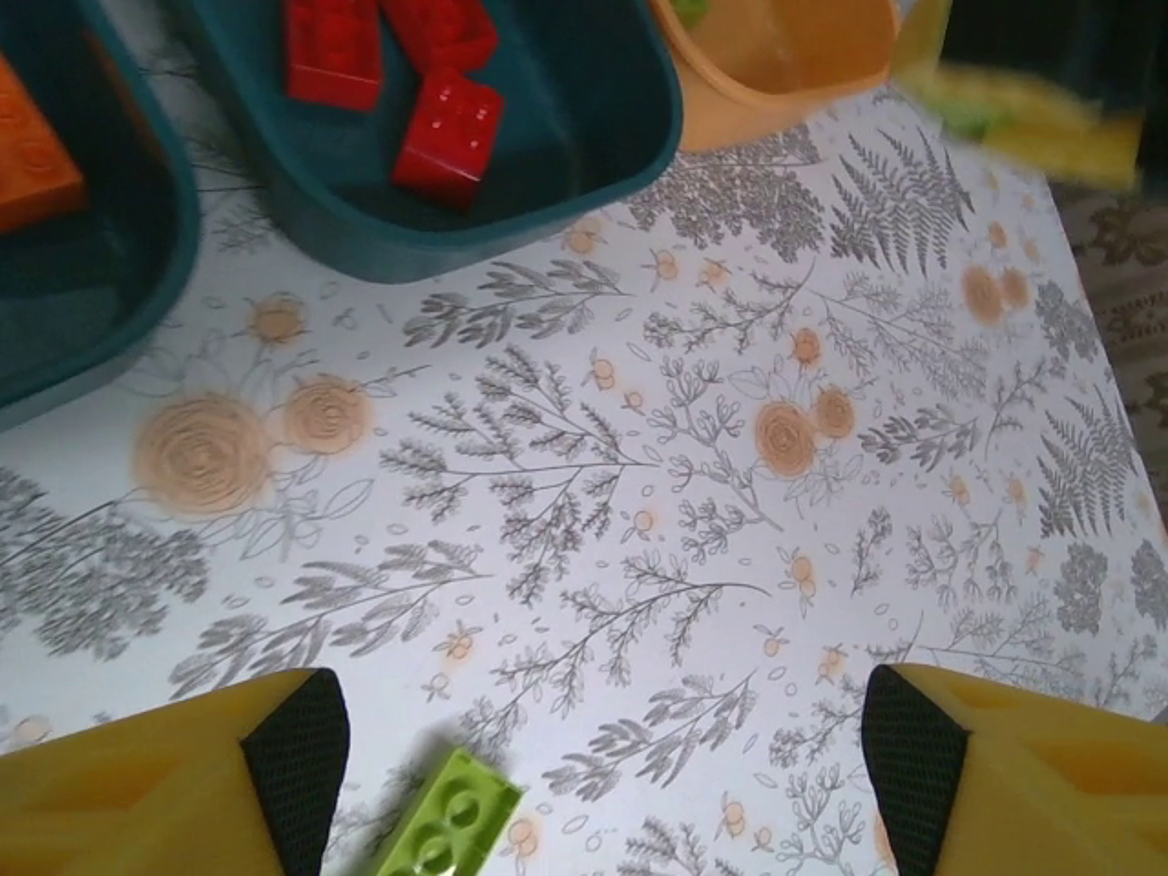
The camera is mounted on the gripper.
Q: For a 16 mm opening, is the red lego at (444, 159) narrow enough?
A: No.
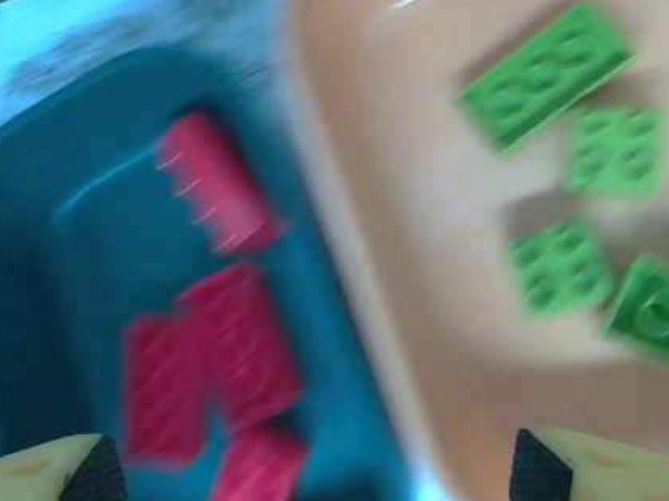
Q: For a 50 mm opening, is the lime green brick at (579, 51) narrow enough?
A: Yes.
